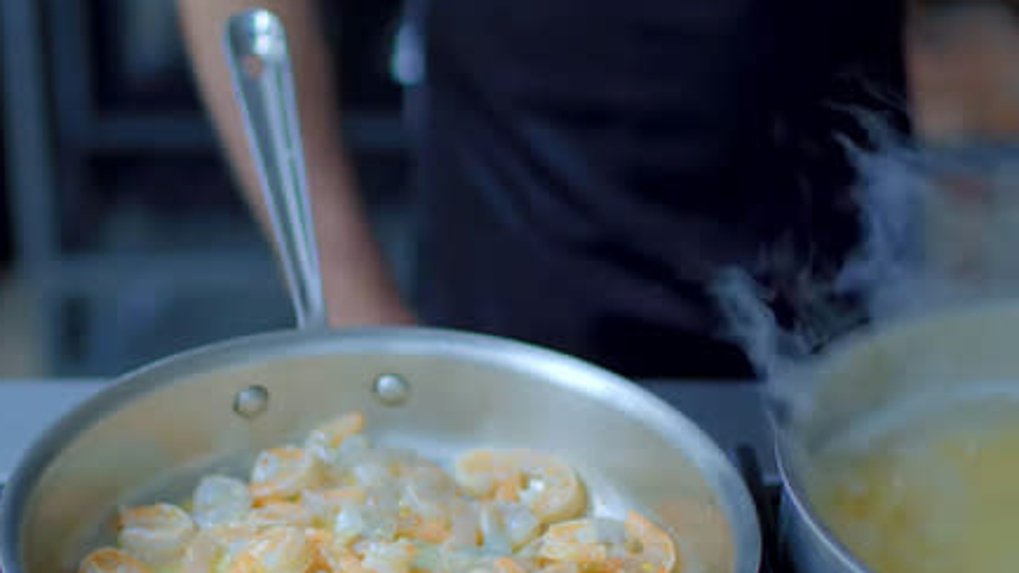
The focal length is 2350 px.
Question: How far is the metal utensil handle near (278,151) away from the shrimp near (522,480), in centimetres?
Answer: Roughly 16.4 cm in a straight line.

